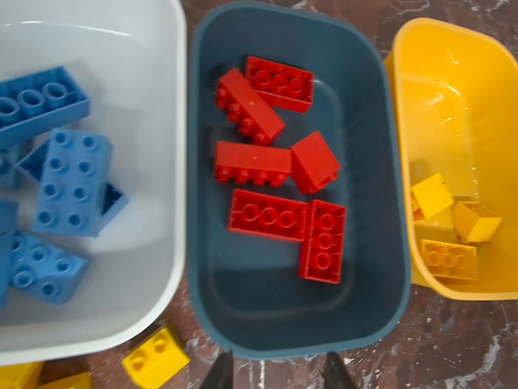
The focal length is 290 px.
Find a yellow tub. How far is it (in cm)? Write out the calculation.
Pixel: (494, 294)
Edge pixels: (454, 24), (487, 300)
Span in pixels = √((487 − 454)² + (300 − 24)²) = 278 px
True span ≈ 24.8 cm
Depth = focal length × true span / span in pixels = 290 × 24.8 / 278 = 25.9 cm
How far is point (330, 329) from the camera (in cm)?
22.4
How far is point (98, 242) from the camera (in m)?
0.222
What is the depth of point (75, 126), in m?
0.233
